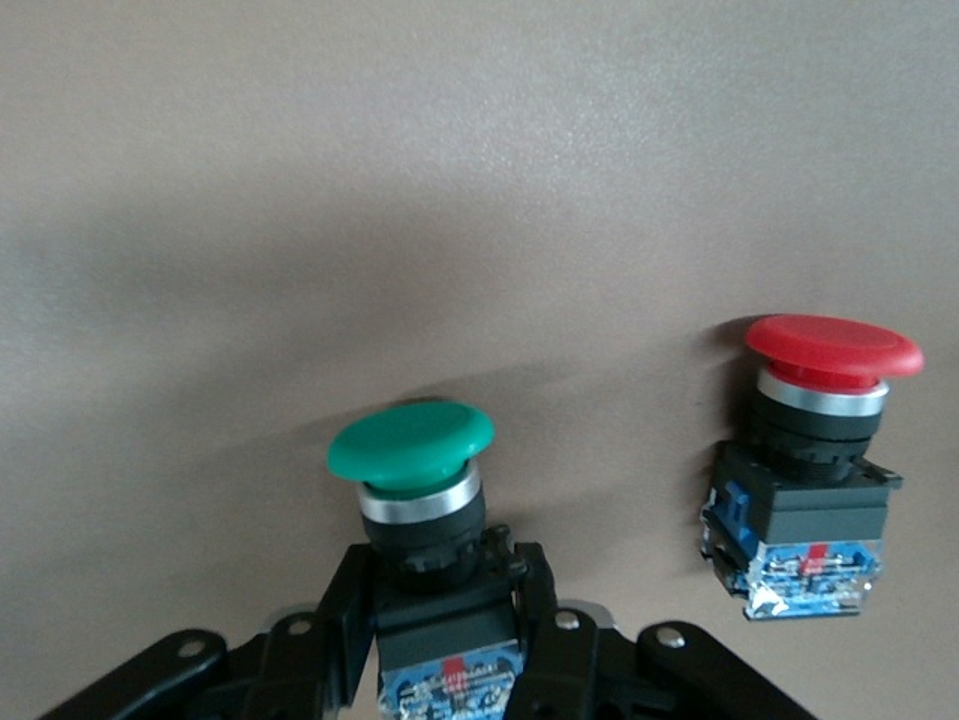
Q: If a robot sorting these two by position mixed up its rule and ordered them left-to-right instead of right-to-left, which comes first, the green button at 411,449 or the red-capped button at 820,353?
Options: the green button | the red-capped button
A: the green button
Q: If the green button at 411,449 had been mistakenly moved to exactly where the red-capped button at 820,353 is, which way would it need to go back in the image, right or left?
Options: left | right
A: left
